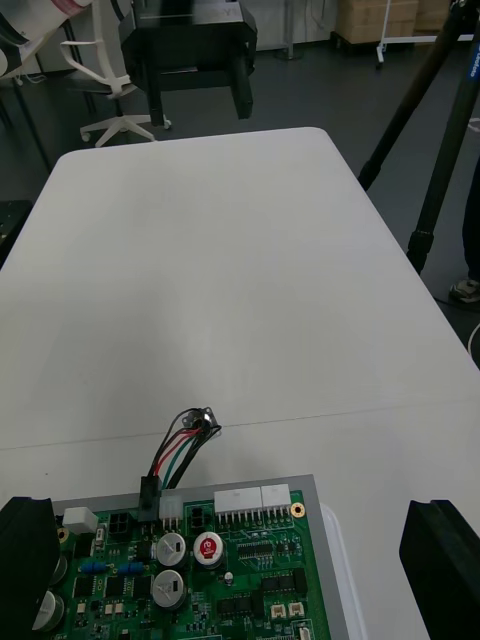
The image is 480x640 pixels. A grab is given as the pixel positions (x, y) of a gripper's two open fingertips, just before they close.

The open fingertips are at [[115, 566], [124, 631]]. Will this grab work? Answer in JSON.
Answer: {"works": false, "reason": "misses"}

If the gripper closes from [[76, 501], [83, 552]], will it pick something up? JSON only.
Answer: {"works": true}

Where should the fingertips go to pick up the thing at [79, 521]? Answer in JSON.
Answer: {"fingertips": [[80, 551], [89, 499]]}

